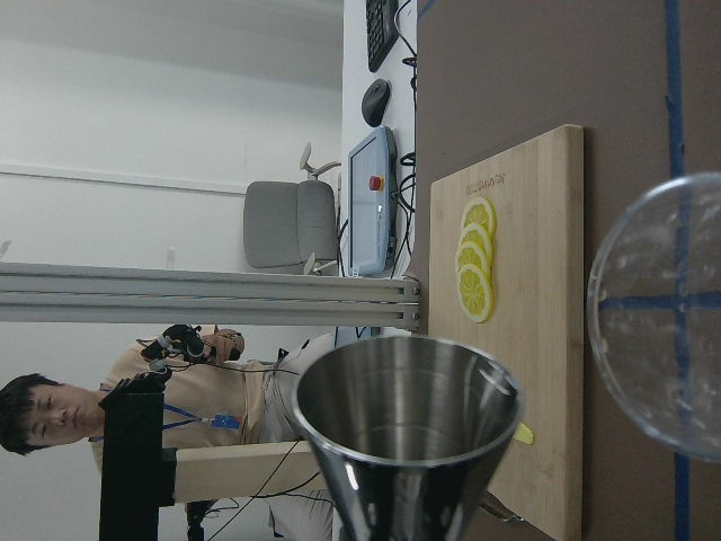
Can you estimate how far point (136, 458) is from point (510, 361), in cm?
Looks like 96.4 cm.
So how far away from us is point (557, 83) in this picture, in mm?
455 mm, roughly.
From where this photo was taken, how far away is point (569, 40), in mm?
Point (569, 40) sits about 441 mm away.
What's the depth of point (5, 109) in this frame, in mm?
2275 mm.
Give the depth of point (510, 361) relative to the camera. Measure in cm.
47.7 cm from the camera.
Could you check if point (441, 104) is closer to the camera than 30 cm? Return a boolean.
False
